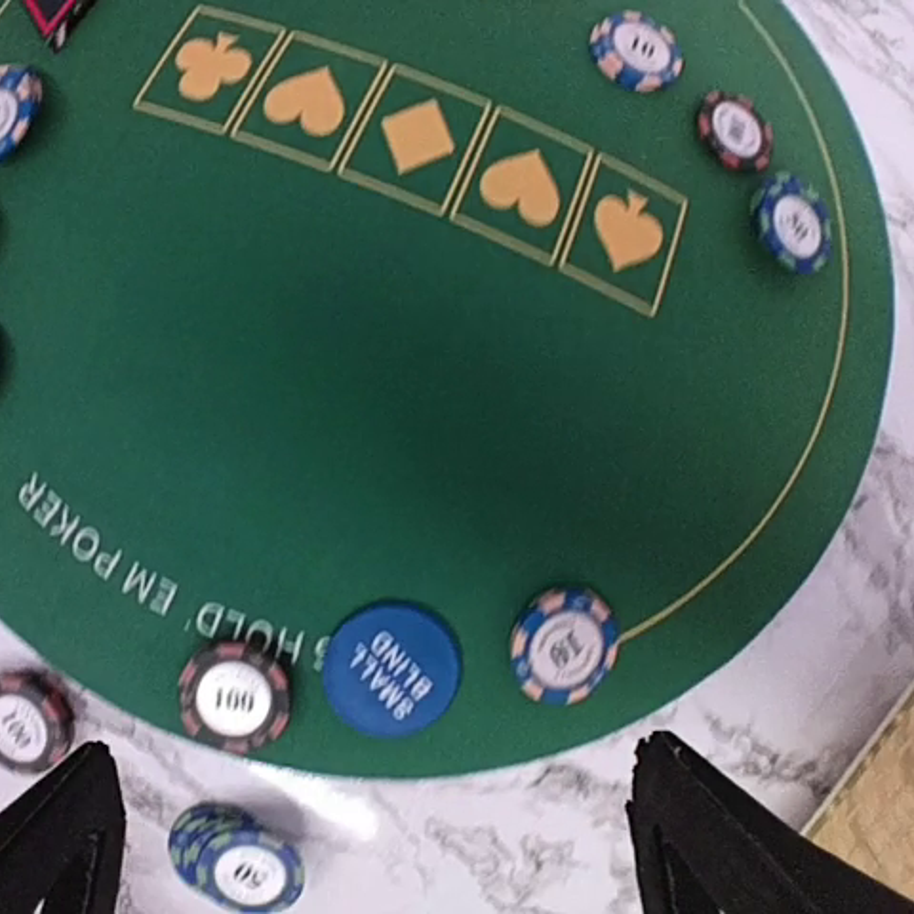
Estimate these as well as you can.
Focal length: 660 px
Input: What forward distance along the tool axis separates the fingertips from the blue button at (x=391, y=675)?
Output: About 0.104 m
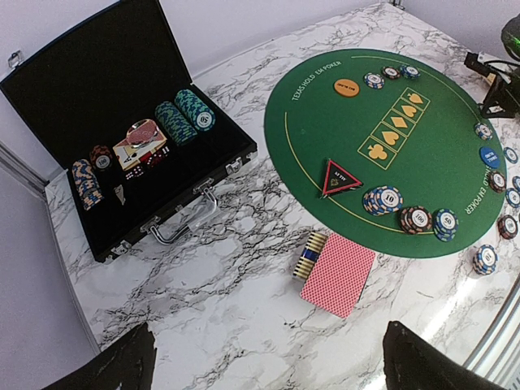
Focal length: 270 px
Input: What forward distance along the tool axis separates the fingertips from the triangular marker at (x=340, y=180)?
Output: About 0.303 m
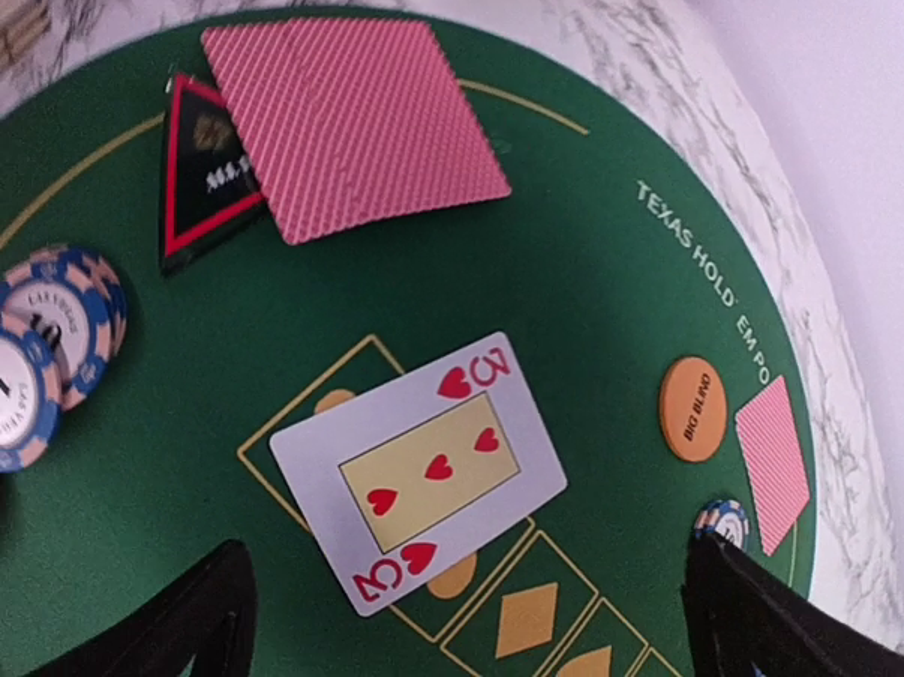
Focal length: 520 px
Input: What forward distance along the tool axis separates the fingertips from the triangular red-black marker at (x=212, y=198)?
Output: About 0.072 m
